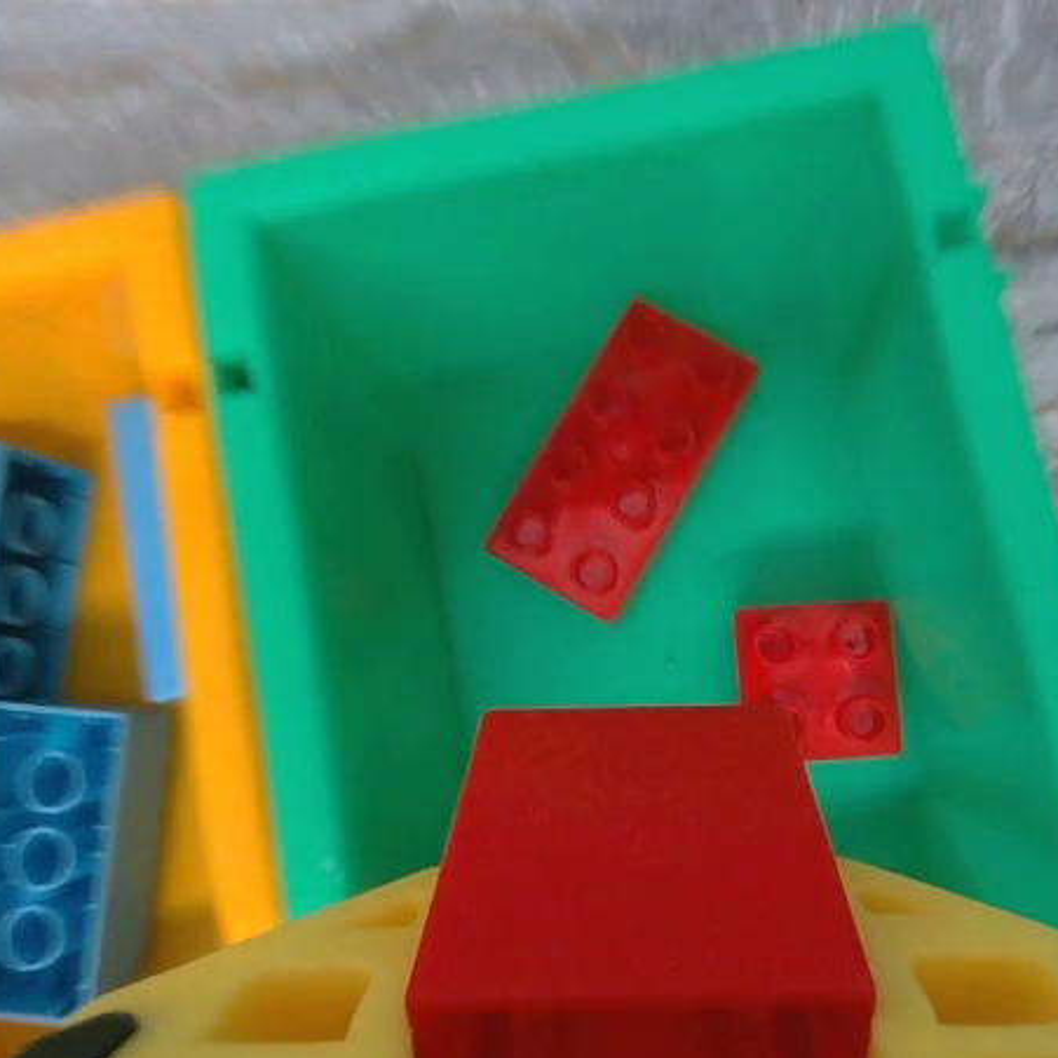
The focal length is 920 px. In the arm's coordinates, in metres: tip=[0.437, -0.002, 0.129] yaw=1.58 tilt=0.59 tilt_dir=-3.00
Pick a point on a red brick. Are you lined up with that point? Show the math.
Red brick: pixel (641, 904)
Spot straight below the gripper: (640, 910)
Error right in the image: about 0.002 m
Error up in the image: about 0.007 m
Image right, in the arm's axes = (cos(yaw), sin(yaw)) = (cos(1.58), sin(1.58)) = (-0.009, 1.000)
Image up, in the arm's axes = (-sin(yaw), cos(yaw)) = (-1.000, -0.009)
Move = error right * image right + error up * image up = 0.002 * (-0.009, 1.000) + 0.007 * (-1.000, -0.009) = (-0.007, 0.002) m
Target = tip + move = (0.437, -0.002) + (-0.007, 0.002) = (0.430, 0.000) m
Length of the move = sqrt((-0.007)^2 + 0.002^2) = 0.007 m
Lined up (within 0.02 m)? 0.007 < 0.02, so yes
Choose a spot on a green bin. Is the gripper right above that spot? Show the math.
Green bin: pixel (977, 468)
Spot straight below the gripper: (640, 910)
Error right in the image: about 0.046 m
Error up in the image: about 0.054 m
Image right, in the arm's axes = (cos(yaw), sin(yaw)) = (cos(1.58), sin(1.58)) = (-0.009, 1.000)
Image up, in the arm's axes = (-sin(yaw), cos(yaw)) = (-1.000, -0.009)
Move = error right * image right + error up * image up = 0.046 * (-0.009, 1.000) + 0.054 * (-1.000, -0.009) = (-0.054, 0.046) m
Target = tip + move = (0.437, -0.002) + (-0.054, 0.046) = (0.383, 0.044) m
Length of the move = sqrt((-0.054)^2 + 0.046^2) = 0.071 m
Lined up (within 0.02 m)? 0.071 >= 0.02, so no
